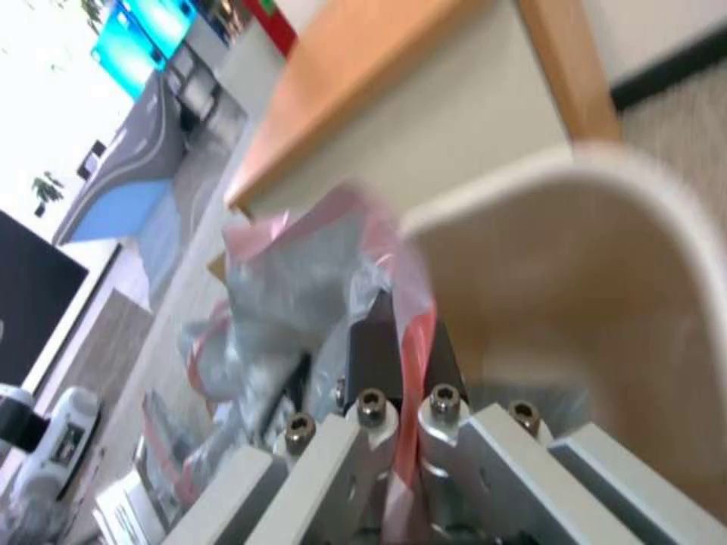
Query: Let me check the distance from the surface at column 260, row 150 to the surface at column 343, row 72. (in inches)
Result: approximately 6.2 inches
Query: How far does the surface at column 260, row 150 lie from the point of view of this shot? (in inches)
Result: approximately 19.3 inches
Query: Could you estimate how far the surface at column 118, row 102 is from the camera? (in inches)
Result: approximately 203.7 inches
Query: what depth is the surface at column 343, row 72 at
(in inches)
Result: approximately 15.4 inches
